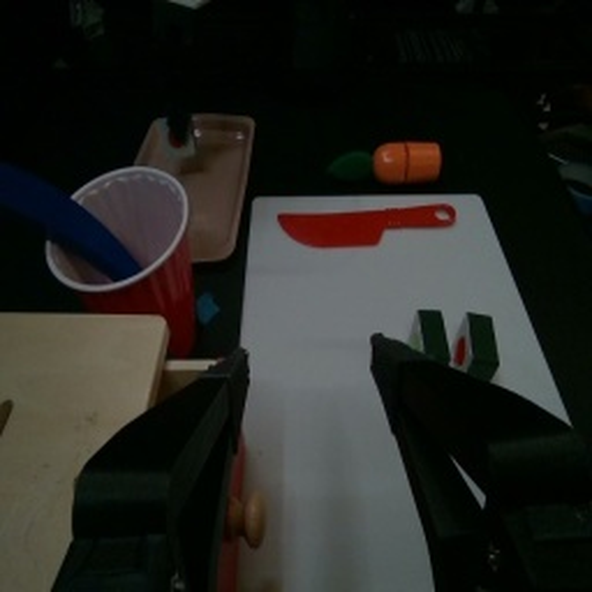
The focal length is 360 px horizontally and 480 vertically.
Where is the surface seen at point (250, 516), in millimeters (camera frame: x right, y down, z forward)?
(-25, 87, 188)

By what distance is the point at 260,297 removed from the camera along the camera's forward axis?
0.34 meters

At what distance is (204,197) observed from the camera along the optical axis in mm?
424

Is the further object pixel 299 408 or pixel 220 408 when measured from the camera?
pixel 299 408

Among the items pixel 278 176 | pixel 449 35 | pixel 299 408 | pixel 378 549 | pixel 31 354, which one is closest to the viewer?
pixel 31 354

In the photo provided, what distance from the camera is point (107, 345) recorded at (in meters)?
0.19

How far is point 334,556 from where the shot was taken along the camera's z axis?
232 mm

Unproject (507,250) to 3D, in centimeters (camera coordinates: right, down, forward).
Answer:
(22.2, -3.7, 37.4)

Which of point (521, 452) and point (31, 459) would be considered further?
point (31, 459)

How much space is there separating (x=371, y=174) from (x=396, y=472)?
271mm

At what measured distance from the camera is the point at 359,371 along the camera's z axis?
0.30m

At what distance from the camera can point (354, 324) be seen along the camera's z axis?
1.072ft

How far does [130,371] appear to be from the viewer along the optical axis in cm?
18.6

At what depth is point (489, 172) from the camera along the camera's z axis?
0.45 m

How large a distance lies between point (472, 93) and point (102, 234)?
54.7 centimetres

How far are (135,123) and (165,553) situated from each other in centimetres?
54.6

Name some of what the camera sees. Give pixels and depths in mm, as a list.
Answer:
- wooden box (82, 371): 185 mm
- blue knife (47, 197): 227 mm

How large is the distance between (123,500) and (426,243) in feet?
1.19
